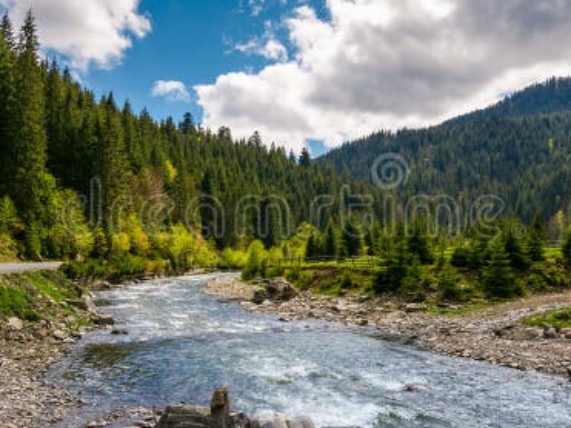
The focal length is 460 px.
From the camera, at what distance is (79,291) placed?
39.4m

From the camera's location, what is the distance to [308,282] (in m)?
58.1

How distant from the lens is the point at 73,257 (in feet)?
201

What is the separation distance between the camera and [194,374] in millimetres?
20707

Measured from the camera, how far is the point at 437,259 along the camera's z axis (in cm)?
4874

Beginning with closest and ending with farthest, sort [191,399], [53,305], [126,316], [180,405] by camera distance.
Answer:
[180,405] → [191,399] → [53,305] → [126,316]

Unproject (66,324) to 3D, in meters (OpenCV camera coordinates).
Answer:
(-13.08, 6.50, 28.44)

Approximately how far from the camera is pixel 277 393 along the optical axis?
59.7 feet

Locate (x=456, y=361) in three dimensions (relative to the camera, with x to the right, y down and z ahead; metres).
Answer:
(8.62, 7.31, 23.53)

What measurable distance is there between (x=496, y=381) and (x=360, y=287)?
31.1 meters

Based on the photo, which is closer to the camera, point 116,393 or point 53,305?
point 116,393

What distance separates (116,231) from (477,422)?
6863cm

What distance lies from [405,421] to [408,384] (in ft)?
13.9

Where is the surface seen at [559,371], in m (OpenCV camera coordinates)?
(11.86, 6.75, 20.14)

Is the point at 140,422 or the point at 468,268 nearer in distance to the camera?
the point at 140,422

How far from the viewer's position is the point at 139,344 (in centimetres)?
2649

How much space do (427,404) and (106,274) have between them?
4860 centimetres

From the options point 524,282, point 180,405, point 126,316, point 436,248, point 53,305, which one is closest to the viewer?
point 180,405

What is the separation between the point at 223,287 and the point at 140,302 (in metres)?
19.2

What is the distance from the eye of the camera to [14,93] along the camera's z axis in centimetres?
5587

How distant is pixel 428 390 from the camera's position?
1845cm

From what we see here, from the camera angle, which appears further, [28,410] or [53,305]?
[53,305]

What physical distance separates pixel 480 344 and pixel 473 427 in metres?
12.6
